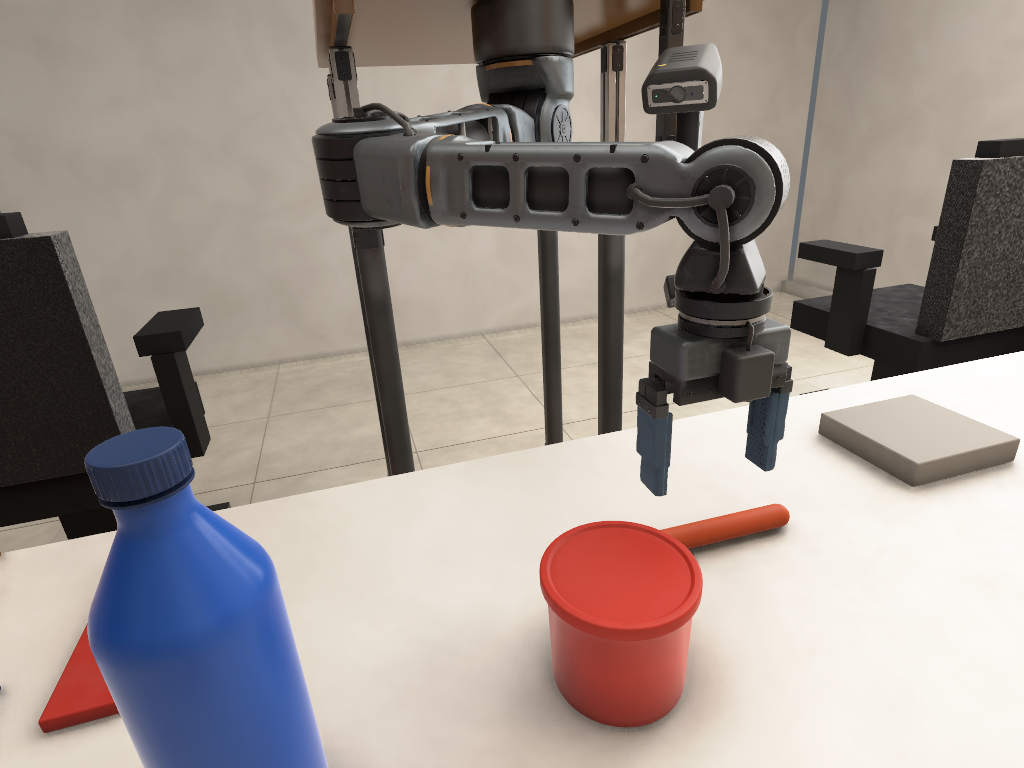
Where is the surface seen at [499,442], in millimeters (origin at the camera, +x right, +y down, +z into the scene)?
(-50, 233, 2335)

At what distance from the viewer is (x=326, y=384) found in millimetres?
3019

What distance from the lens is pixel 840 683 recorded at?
39.6 centimetres

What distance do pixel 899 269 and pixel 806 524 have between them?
3448 millimetres

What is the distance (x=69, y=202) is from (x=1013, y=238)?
3.698 metres

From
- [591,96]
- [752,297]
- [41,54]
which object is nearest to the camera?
[752,297]

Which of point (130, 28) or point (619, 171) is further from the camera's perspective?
point (130, 28)

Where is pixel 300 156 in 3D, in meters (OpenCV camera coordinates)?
(-1.088, -1.170, 3.012)

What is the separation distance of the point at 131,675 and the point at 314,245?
10.555 feet

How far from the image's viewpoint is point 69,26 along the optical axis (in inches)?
101.37

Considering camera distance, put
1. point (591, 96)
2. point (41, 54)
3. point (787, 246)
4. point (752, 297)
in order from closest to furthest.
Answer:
point (752, 297) < point (41, 54) < point (591, 96) < point (787, 246)

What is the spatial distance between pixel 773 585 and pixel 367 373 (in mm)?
2836

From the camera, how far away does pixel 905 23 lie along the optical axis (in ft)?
10.018

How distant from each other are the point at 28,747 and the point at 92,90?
320.9cm

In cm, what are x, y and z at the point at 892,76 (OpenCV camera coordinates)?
(205.9, -166.4, 316.9)

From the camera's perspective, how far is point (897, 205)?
3.262 metres

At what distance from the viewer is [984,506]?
22.22 inches

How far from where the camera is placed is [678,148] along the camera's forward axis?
41.3cm

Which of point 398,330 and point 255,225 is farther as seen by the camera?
point 398,330

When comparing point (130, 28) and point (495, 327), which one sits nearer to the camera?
point (130, 28)

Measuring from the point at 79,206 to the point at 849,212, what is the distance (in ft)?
13.826

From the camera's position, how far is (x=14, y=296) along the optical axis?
3.477 ft

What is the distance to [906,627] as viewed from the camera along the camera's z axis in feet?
1.432
